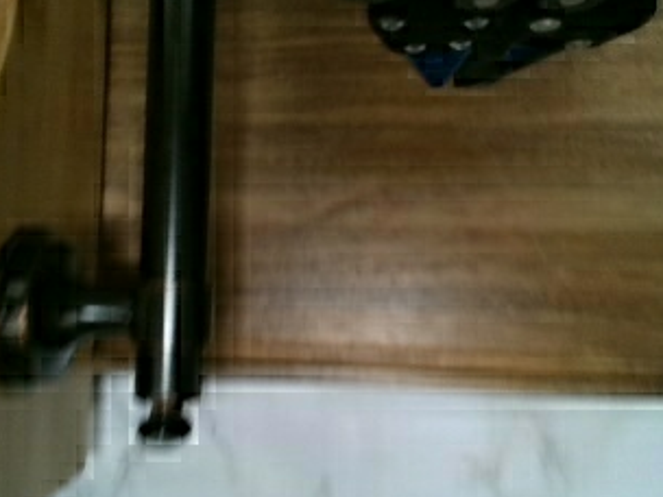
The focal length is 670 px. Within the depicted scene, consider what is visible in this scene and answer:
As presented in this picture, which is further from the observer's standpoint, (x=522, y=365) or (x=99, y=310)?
(x=522, y=365)

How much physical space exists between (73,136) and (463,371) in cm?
17.8

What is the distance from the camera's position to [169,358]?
8.20 inches

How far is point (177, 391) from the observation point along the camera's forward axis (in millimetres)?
209

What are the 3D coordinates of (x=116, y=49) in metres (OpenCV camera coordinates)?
(-0.091, -0.084, 0.283)

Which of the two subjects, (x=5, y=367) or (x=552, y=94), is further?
(x=552, y=94)

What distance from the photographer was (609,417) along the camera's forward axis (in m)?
0.276

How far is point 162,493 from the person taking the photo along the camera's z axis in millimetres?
288

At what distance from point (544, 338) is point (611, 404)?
0.039 m

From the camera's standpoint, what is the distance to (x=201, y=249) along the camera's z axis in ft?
0.705

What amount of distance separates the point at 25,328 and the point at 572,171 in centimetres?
21.0

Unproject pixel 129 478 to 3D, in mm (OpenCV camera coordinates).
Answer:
(-87, 99, 290)

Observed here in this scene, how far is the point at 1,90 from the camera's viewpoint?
0.198m

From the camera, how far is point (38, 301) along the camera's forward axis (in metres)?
0.199

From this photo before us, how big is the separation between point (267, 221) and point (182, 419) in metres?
0.096

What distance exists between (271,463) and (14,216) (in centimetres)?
14.7

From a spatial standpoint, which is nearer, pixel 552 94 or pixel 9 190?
pixel 9 190

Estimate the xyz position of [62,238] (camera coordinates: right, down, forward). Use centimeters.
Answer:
(-9.7, -0.4, 24.2)

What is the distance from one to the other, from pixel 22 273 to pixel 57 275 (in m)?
0.013

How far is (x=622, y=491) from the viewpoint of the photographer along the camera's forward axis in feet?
0.902

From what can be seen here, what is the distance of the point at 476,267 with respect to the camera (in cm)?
27.4
